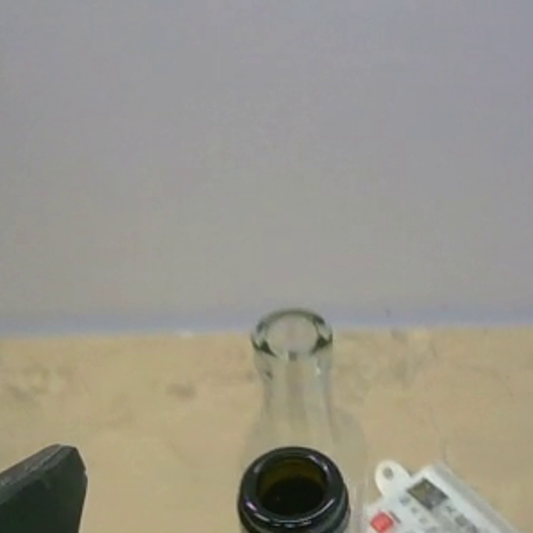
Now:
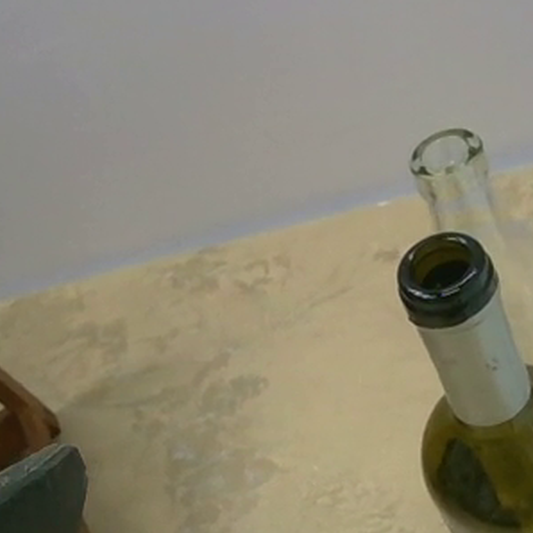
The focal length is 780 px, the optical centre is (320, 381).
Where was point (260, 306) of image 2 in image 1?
[30, 419]
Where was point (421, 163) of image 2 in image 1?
[264, 338]
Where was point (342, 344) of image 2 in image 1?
[117, 479]
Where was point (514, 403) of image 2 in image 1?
out of view
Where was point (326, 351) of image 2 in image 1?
[98, 484]
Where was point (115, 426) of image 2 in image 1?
out of view
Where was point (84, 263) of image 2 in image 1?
out of view
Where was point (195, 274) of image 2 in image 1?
out of view
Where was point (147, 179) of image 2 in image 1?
out of view
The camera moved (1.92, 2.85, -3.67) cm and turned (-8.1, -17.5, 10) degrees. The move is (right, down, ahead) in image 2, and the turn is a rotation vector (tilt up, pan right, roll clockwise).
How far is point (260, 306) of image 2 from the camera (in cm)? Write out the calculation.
Match in image 1: (30, 419)
Lens distortion: small
With the camera's turn undone = (30, 419) rotated by (8.1, 17.5, -10) degrees = (281, 336)
Parallax in y = 336 − 306 = 30 px
Pixels from centre = 336 − 381 = -45 px
Depth = (focal length × move down − pixels from centre × move ahead) / parallax = (780 × 2.85 − (-45) × (-3.67)) / 30 = (2223 − 165.15) / 30 = 2057.85 / 30 = 68.6 cm
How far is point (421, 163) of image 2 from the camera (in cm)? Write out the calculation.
Match in image 1: (264, 338)
Lens distortion: small
With the camera's turn undone = (264, 338) rotated by (8.1, 17.5, -10) degrees = (489, 213)
Parallax in x = 489 − 421 = 68 px
Pixels from centre = 489 − 320 = 169 px
Depth = (focal length × move right − pixels from centre × move ahead) / parallax = (780 × 1.92 − 169 × (-3.67)) / 68 = (1497.6 − (-620.23)) / 68 = 2117.83 / 68 = 31.1 cm
